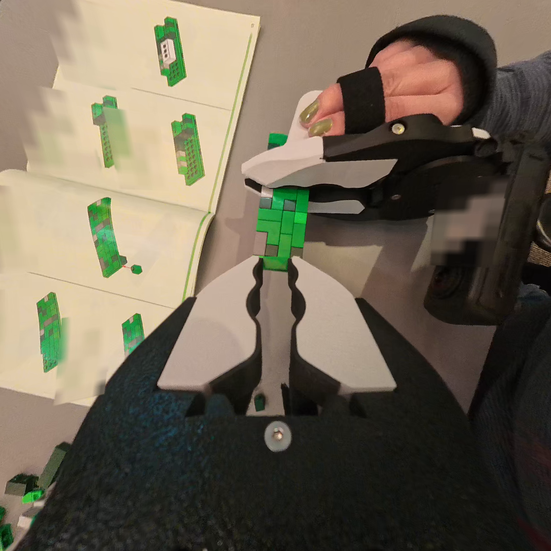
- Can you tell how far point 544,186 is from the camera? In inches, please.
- 5.1 inches.
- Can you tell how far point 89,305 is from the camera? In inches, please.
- 8.1 inches.
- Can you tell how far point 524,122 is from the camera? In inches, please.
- 6.6 inches.
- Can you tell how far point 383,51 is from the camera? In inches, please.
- 6.0 inches.
